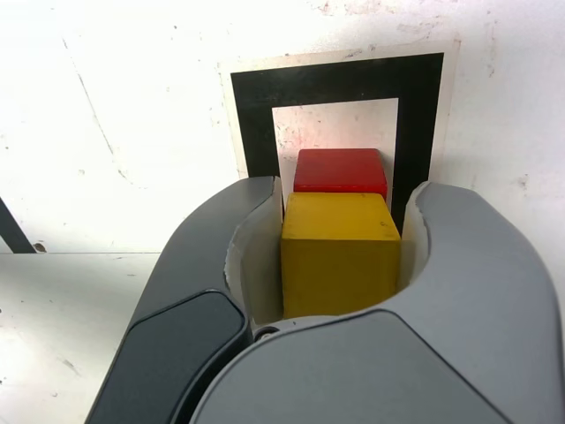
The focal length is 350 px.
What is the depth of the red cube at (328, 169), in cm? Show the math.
Actual span: about 4.0 cm
Edges: (297, 167), (384, 174)
Span in the image = sqrt((384 - 297)^2 + (174 - 167)^2) = 87 px
Distance = focal length * actual span / span in the image = 350 * 4.0 / 87 = 16.1 cm
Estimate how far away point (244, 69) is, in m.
0.165
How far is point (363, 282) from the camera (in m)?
0.117
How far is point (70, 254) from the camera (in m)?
0.248
